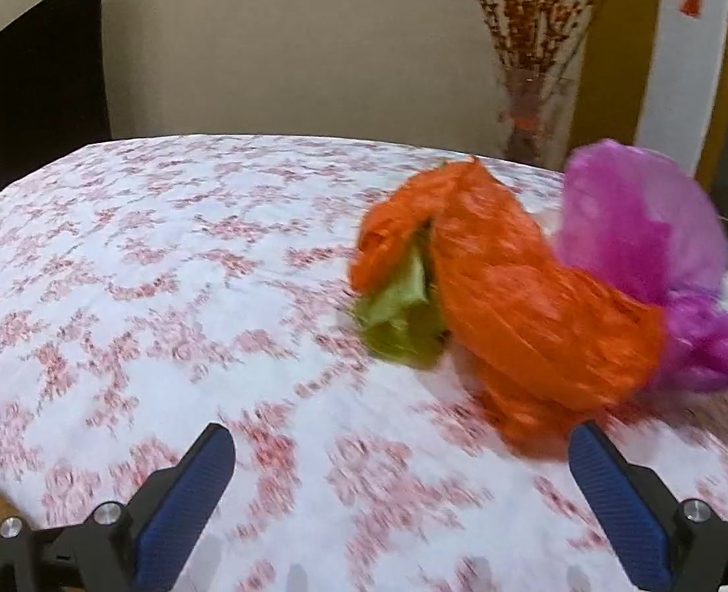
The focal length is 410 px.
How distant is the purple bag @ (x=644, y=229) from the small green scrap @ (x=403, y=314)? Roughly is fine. 14 cm
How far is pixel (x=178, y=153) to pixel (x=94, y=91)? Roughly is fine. 62 cm
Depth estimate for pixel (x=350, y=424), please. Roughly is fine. 18 cm
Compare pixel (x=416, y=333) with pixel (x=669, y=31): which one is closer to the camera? Pixel (x=416, y=333)
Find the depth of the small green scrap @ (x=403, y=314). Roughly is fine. 21 cm
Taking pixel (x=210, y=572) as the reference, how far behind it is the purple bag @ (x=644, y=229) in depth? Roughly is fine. 5 cm
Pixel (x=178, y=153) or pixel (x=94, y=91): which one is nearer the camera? Pixel (x=178, y=153)
